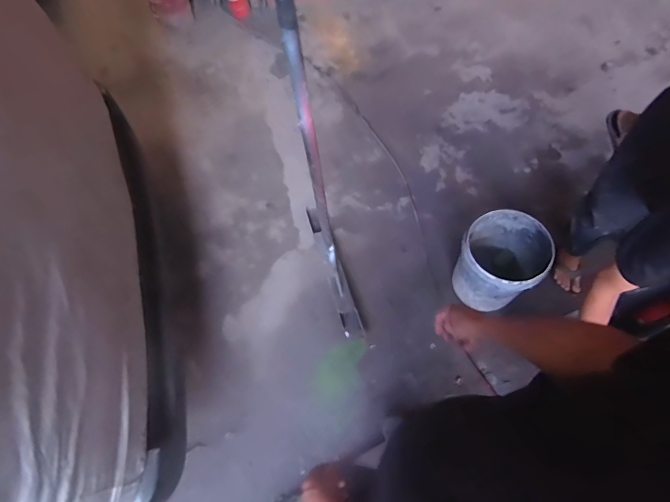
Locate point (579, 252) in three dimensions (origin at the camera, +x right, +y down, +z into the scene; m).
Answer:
(0.940, 0.006, 1.437)

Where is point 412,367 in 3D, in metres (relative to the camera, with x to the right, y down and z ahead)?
(0.310, 0.466, 1.492)

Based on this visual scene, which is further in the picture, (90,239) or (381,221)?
(381,221)

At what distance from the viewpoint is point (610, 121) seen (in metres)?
1.633

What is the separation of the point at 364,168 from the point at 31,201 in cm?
134.7

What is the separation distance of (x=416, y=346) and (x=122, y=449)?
3.461 ft

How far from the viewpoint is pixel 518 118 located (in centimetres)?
186.4

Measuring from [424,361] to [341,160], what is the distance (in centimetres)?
100.8

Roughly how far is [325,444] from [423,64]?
2074mm

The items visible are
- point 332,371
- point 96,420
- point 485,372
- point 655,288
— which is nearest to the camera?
point 96,420

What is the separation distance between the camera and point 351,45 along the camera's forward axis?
2232 mm

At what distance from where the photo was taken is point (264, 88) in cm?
193.2

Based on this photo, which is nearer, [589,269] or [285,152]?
[589,269]

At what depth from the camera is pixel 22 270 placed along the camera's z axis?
2.309 ft

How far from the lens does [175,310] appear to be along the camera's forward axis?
4.876 ft

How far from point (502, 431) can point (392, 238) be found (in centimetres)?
117.7

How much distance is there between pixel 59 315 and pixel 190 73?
5.707 feet

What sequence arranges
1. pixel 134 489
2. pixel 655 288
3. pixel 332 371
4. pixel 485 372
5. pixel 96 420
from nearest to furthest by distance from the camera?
pixel 96 420, pixel 134 489, pixel 655 288, pixel 485 372, pixel 332 371

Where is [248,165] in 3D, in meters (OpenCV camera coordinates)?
(-0.438, -0.431, 1.885)

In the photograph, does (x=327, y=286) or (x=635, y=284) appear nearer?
(x=635, y=284)

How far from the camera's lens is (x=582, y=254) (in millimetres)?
1435

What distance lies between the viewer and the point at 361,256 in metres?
1.723

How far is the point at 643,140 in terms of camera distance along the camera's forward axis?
0.943m
